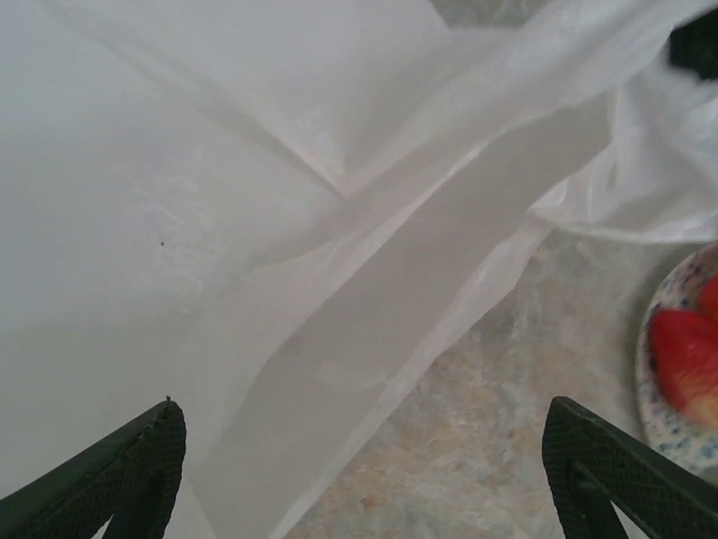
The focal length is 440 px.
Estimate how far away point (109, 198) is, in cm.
31.2
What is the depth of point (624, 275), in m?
0.305
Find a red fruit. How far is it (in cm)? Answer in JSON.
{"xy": [687, 357], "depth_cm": 24.0}
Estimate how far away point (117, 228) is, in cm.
30.9
